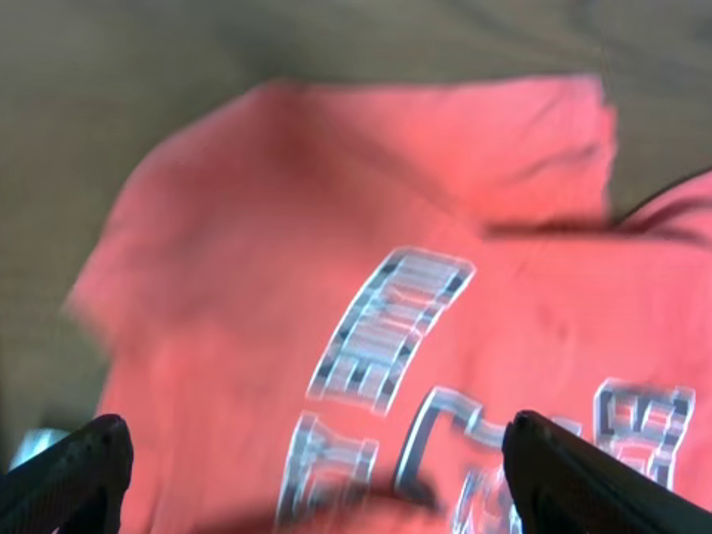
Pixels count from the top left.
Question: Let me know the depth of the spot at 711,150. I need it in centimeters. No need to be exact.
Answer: Looks like 35 cm.

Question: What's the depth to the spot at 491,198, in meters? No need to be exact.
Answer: I'd say 0.30 m.

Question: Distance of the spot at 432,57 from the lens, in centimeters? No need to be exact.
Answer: I'd say 31 cm.

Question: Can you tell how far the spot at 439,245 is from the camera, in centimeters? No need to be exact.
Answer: 29 cm from the camera.

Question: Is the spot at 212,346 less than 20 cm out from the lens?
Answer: No.

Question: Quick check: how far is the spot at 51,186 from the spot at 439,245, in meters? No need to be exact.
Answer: My estimate is 0.21 m.

